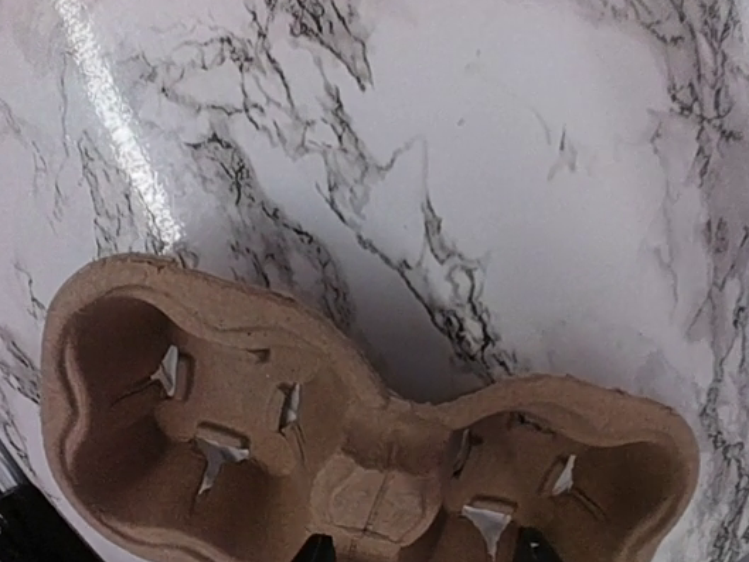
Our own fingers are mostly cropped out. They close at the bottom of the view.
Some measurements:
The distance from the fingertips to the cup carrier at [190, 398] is 11.0 cm.
